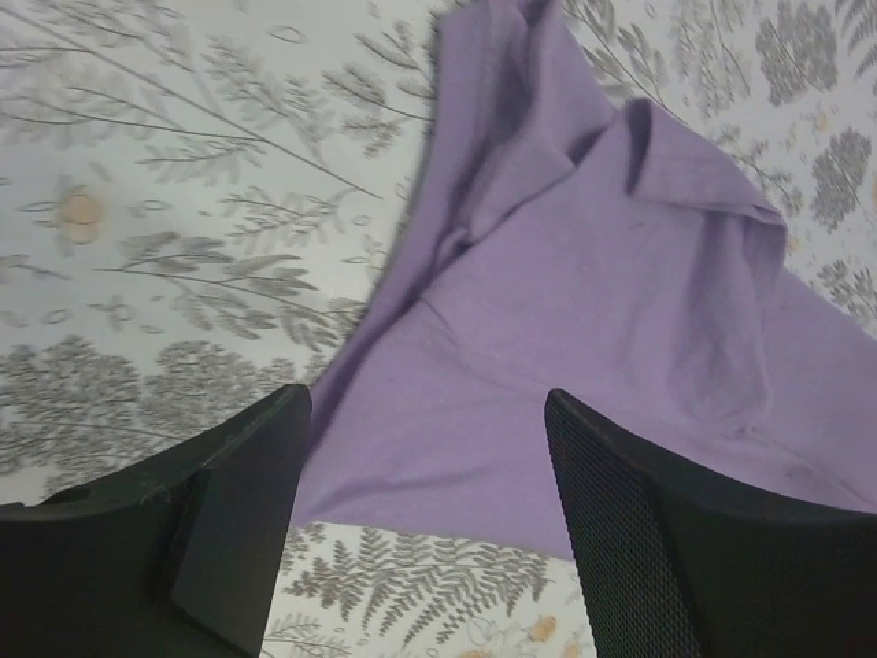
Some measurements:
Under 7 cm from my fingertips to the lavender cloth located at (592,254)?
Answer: no
